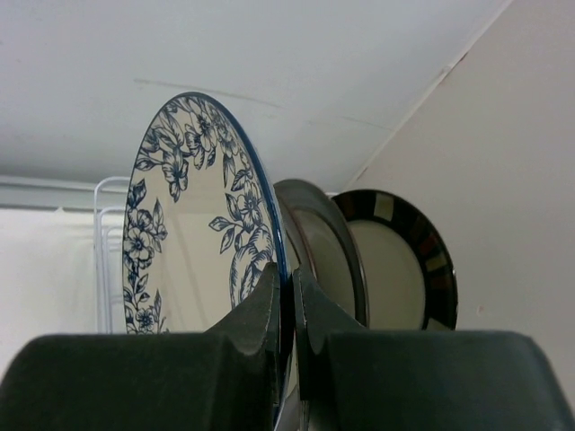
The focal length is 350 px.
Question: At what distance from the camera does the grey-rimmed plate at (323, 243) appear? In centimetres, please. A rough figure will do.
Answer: 29 centimetres

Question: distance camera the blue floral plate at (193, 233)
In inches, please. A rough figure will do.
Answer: 8 inches

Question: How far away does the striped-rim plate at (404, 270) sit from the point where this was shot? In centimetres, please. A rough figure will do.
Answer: 35 centimetres

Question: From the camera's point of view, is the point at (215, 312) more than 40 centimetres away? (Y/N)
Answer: N

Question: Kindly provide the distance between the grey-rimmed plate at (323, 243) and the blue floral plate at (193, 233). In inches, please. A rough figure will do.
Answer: 5 inches

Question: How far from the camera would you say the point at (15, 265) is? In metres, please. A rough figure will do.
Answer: 0.35 metres

